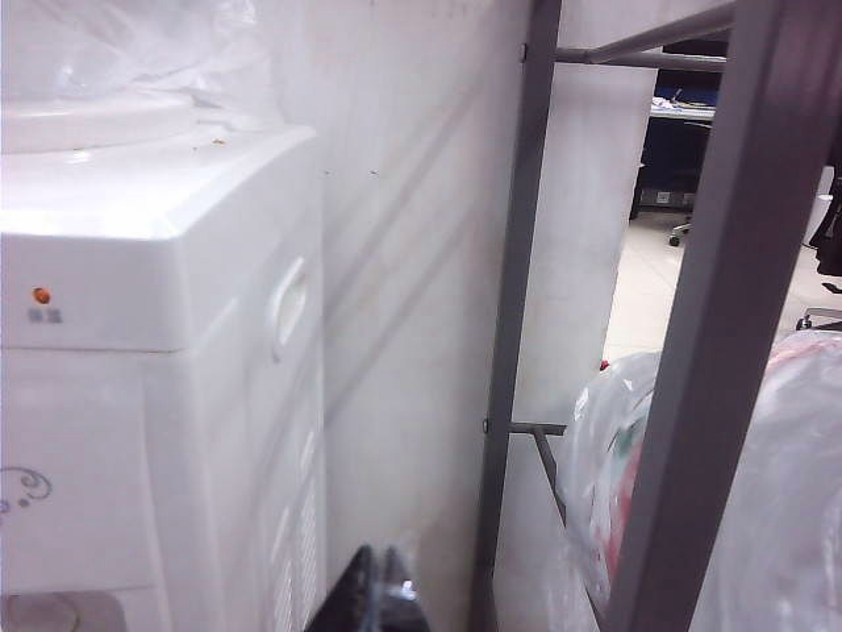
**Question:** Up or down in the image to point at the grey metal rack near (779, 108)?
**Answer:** up

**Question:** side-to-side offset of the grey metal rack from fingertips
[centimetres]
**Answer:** 8.3 cm right

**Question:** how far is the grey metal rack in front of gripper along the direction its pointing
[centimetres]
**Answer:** 7.3 cm

